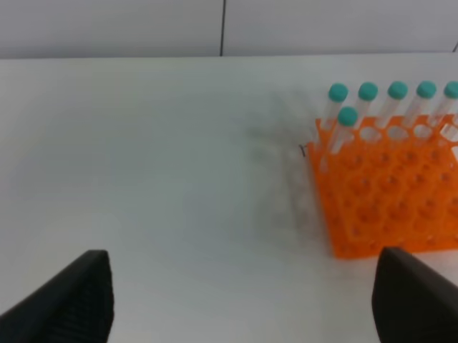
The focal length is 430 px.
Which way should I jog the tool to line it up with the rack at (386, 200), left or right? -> right
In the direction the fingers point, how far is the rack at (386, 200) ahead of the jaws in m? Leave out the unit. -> 0.337
